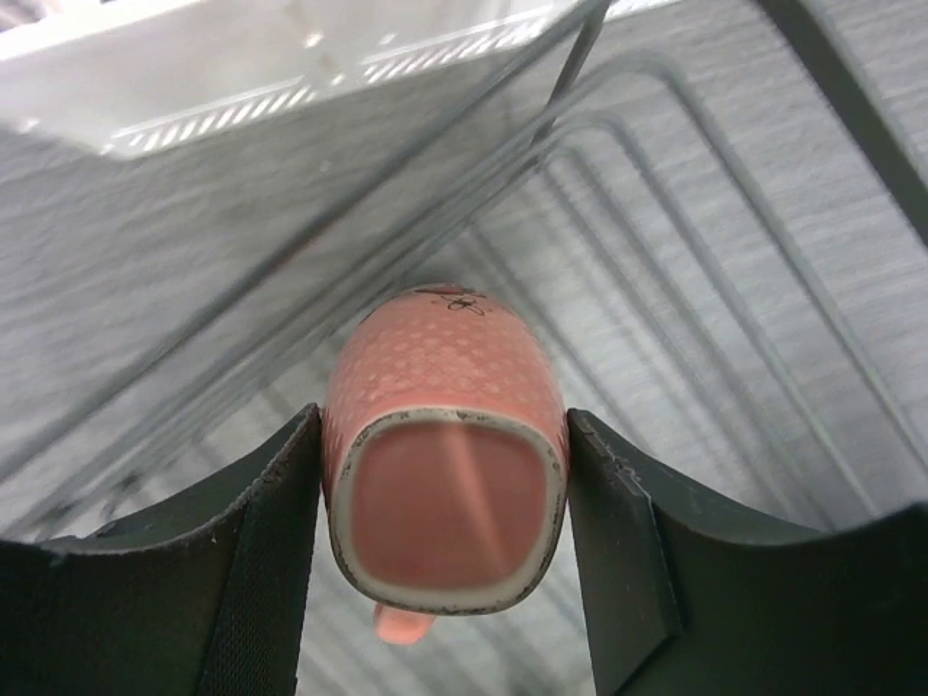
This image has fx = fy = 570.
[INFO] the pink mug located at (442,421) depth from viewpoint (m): 0.110
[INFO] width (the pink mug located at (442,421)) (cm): 5.1
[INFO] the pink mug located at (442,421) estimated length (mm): 81
